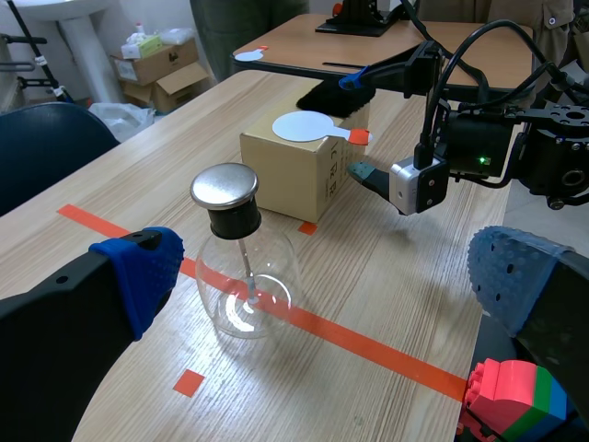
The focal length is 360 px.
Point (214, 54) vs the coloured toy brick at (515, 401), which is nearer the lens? coloured toy brick at (515, 401)
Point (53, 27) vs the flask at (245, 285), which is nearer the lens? flask at (245, 285)
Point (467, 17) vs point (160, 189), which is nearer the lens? point (160, 189)
